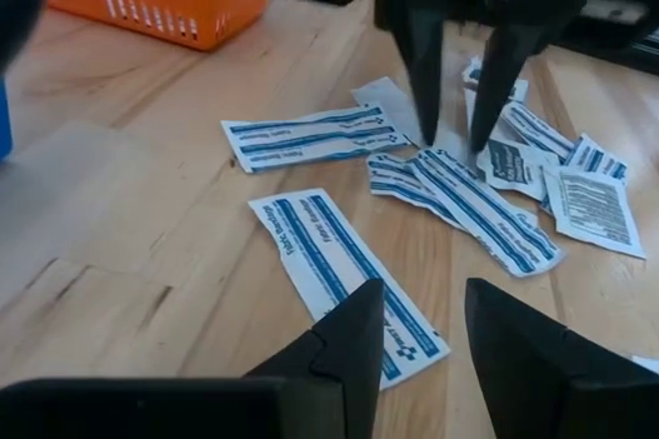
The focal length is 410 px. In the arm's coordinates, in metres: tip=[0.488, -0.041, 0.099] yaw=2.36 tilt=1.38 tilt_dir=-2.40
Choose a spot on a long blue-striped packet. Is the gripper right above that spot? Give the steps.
Long blue-striped packet: at (344, 270)
Going straight down, the gripper lands at: (402, 374)
Gap right in the picture ≈ -0.023 m
Gap up in the picture ≈ 0.036 m
Picture right, in the arm's axes = (cos(yaw), sin(yaw)) = (cos(2.36), sin(2.36)) = (-0.710, 0.704)
Picture up, in the arm's axes = (-sin(yaw), cos(yaw)) = (-0.704, -0.710)
Move = gap right · picture right + gap up · picture up = -0.023 · (-0.710, 0.704) + 0.036 · (-0.704, -0.710) = (-0.009, -0.042) m
Target = tip + move = (0.488, -0.041) + (-0.009, -0.042) = (0.479, -0.083) m
Distance to move = √((-0.009)² + (-0.042)²) = 0.043 m
Lined up (within 0.02 m)? 0.043 ≥ 0.02, so no
